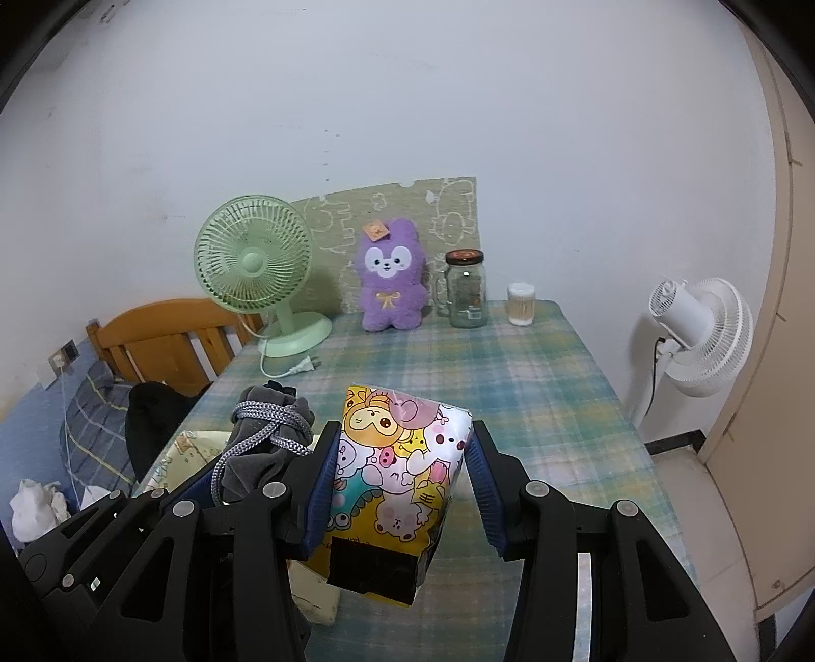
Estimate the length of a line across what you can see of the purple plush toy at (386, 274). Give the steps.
True size ≈ 12.3 cm
Opposite edges: (359, 277), (421, 272)
Size in pixels = √((421 - 359)² + (277 - 272)²) = 62 px
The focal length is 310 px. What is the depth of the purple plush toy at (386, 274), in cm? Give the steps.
Depth = focal length × true size / size in pixels = 310 × 12.3 / 62 = 61.5 cm
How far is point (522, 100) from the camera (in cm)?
45.0
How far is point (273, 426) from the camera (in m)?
0.122
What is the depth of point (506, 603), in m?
0.194
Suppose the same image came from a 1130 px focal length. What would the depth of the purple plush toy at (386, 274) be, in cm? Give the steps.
Depth = focal length × true size / size in pixels = 1130 × 12.3 / 62 = 224.2 cm
